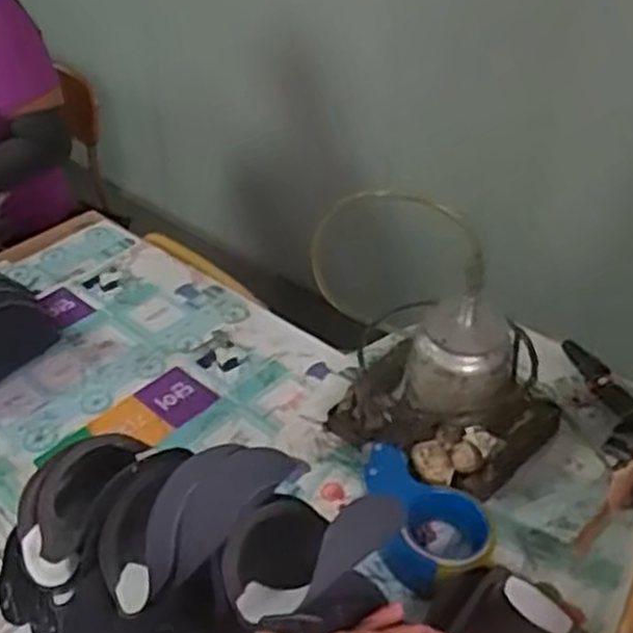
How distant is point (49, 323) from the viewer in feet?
3.488

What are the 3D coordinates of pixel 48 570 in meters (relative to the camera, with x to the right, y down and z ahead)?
(-0.213, 0.200, 0.659)

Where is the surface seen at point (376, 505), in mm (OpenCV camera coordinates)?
(40, 128, 578)

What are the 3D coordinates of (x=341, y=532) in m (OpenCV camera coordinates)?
(0.016, 0.142, 0.560)

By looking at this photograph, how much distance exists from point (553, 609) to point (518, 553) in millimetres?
79

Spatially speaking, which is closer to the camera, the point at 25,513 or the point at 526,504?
the point at 25,513

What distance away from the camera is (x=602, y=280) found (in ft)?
6.573

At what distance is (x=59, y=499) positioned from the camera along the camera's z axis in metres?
0.689

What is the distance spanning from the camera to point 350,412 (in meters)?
0.965

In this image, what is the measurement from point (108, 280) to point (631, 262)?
1.281 metres

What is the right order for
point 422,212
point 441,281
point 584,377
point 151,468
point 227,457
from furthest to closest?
point 584,377
point 441,281
point 422,212
point 151,468
point 227,457

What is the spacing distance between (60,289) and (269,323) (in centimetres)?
32.1

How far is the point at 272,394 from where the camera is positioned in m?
1.034

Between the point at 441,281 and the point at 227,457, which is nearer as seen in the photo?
the point at 227,457

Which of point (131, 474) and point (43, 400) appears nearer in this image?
point (131, 474)

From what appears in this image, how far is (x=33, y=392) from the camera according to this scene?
1049mm

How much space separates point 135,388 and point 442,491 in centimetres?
40.3

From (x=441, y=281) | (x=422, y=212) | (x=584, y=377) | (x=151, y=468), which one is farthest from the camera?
(x=584, y=377)

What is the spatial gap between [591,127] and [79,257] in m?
1.205

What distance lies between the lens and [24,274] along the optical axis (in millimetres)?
1258

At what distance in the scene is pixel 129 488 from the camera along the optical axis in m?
0.639

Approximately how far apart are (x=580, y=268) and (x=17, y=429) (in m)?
1.446

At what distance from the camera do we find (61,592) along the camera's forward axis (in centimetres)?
64.4
